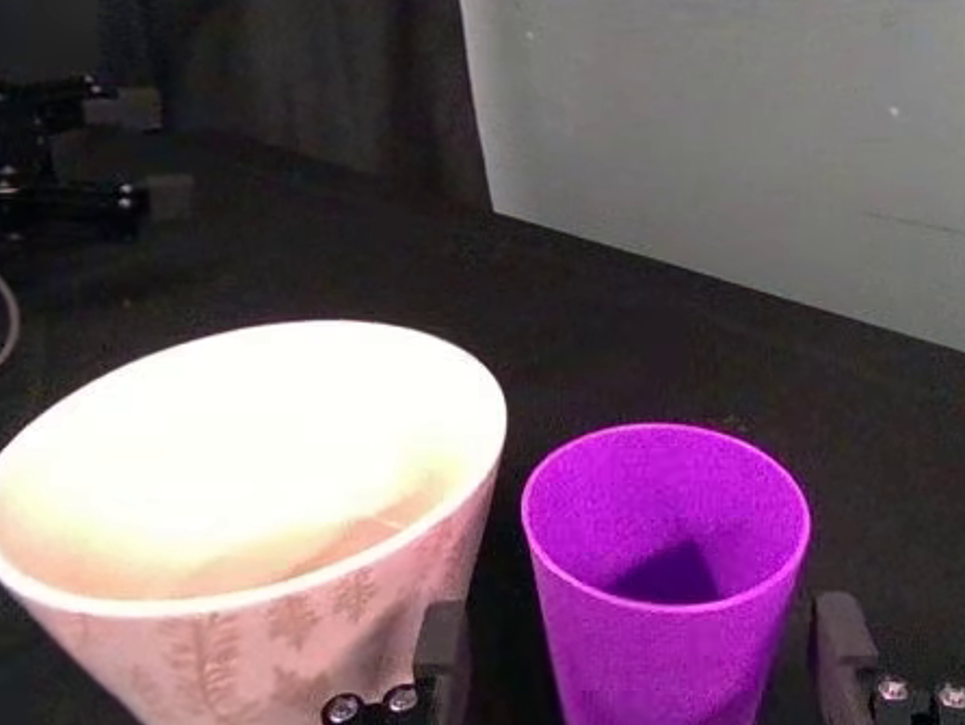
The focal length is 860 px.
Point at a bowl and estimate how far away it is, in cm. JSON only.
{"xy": [239, 516], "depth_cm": 28.2}
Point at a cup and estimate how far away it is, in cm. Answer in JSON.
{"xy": [667, 622], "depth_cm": 15.7}
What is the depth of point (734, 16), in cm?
75.3
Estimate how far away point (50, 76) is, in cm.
75.8
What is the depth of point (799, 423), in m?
0.372
